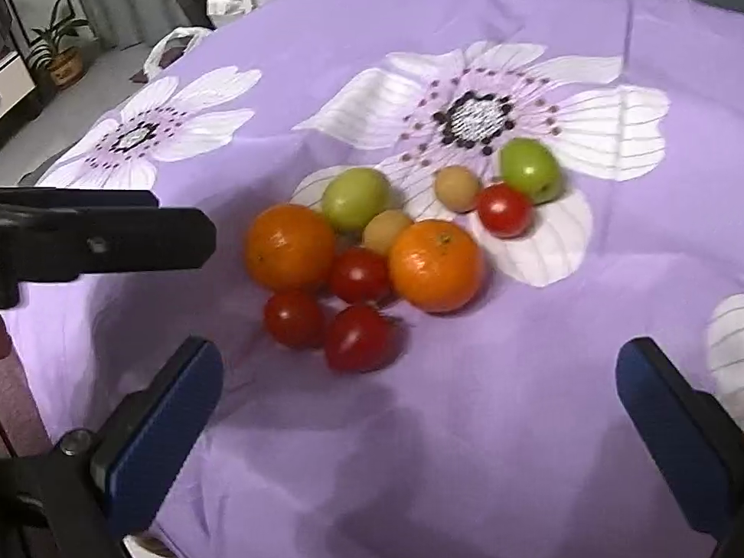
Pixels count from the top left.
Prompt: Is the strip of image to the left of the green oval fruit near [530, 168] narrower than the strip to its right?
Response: no

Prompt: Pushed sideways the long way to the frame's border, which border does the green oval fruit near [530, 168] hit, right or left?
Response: left

